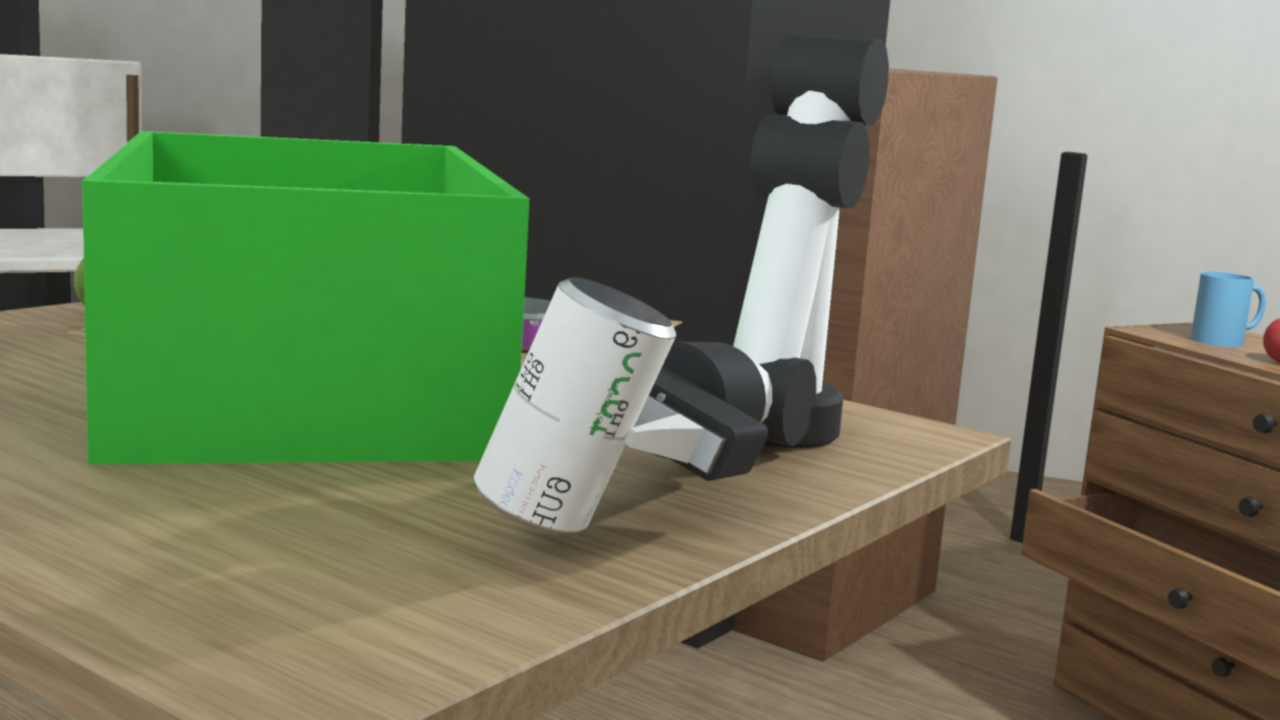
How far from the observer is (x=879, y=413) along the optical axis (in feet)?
3.59

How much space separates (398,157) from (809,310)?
1.409 ft

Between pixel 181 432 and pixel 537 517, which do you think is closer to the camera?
pixel 537 517

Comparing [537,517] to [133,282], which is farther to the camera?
[133,282]

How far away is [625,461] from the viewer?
923 millimetres

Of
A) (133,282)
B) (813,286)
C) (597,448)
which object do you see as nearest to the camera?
(597,448)

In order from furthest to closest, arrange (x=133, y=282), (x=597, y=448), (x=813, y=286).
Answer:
(x=813, y=286) > (x=133, y=282) > (x=597, y=448)

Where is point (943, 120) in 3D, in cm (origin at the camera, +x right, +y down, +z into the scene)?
(49.4, -39.0, 227.6)

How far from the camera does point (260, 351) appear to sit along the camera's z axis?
0.85 meters

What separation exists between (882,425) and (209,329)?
49.9 centimetres

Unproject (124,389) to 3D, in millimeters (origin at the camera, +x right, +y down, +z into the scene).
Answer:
(-308, 18, 835)

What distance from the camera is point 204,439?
0.85m

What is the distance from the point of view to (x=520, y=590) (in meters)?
0.70

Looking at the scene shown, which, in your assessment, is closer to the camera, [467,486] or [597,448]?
[597,448]

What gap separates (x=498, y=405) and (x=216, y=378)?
17.4 cm

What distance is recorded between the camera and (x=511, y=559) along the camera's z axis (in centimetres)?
73.6

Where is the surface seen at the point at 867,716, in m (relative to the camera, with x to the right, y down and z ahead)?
(0.345, 0.540, 2.117)

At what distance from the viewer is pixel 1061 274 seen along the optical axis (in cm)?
281.0

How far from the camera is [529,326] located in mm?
1206

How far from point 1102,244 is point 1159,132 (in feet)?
0.93

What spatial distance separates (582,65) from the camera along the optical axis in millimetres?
2286

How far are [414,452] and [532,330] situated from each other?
335mm

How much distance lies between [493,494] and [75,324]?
0.65 m
